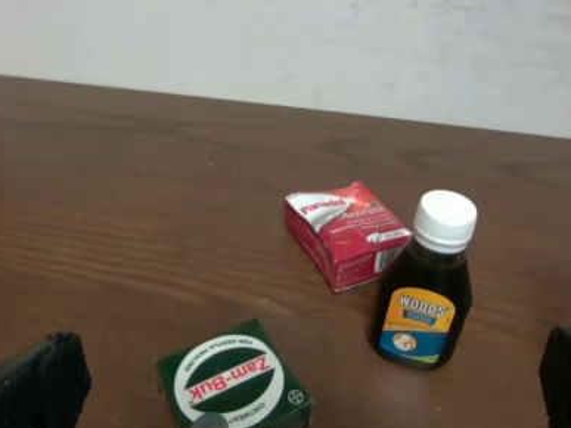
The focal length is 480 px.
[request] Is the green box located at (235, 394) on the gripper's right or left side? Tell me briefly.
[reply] Easy: left.
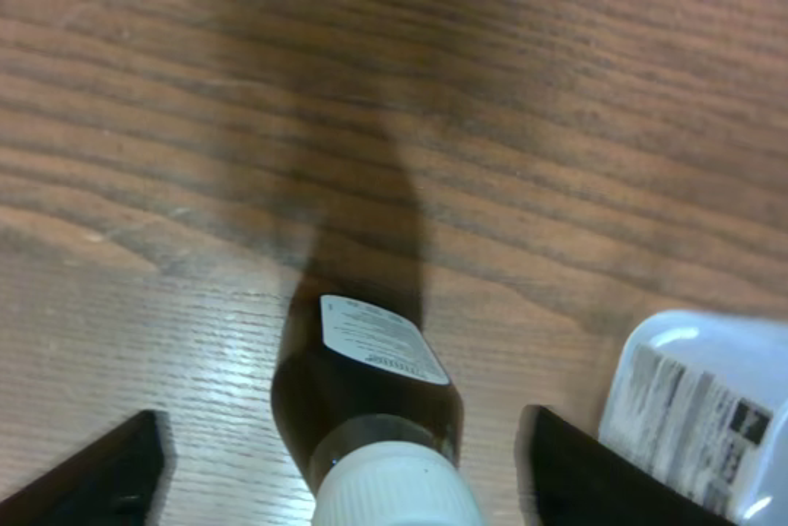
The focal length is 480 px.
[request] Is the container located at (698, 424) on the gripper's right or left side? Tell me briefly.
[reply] Easy: right.
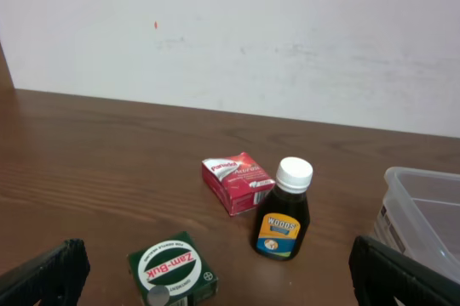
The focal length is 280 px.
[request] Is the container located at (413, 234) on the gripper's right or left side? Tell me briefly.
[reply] Easy: right.
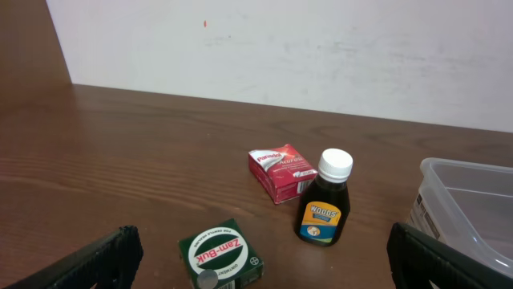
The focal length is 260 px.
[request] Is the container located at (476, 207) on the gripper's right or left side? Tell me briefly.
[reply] Easy: right.
